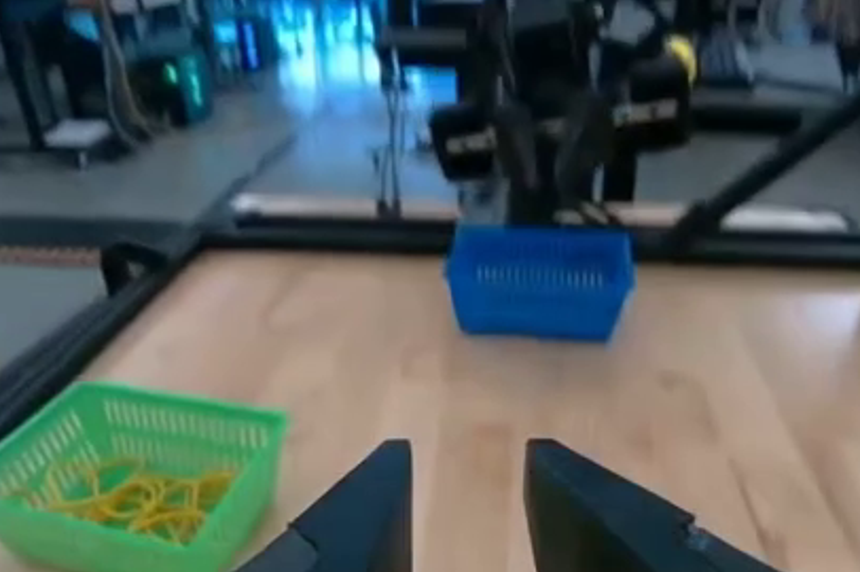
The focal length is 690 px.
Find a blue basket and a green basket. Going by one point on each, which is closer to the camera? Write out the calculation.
Blue basket: at (539, 284), depth ≈ 54.8 cm
Green basket: at (195, 437), depth ≈ 42.7 cm
Depths: 42.7 < 54.8
Closer to the camera: green basket
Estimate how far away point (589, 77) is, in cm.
49.8
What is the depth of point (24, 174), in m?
4.214
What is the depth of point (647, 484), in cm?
42.7
